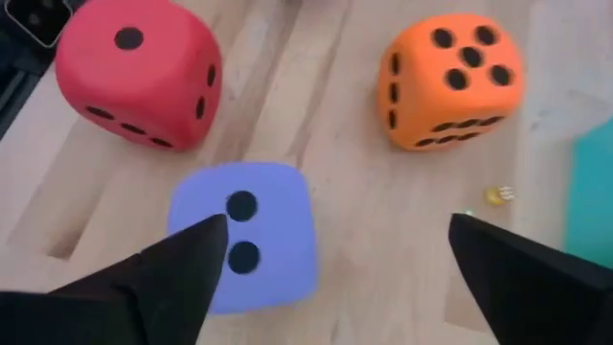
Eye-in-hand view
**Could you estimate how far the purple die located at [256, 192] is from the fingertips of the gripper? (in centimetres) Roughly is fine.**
7 centimetres

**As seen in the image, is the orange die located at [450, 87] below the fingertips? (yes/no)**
no

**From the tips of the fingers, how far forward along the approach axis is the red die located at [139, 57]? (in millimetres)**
97 millimetres

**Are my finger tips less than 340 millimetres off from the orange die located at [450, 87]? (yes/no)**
yes

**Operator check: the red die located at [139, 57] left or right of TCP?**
left

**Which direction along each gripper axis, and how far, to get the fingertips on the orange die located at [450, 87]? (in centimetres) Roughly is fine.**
8 centimetres to the right, 4 centimetres up, 11 centimetres forward

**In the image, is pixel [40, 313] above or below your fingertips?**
below

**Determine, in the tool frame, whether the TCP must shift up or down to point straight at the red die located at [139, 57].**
up

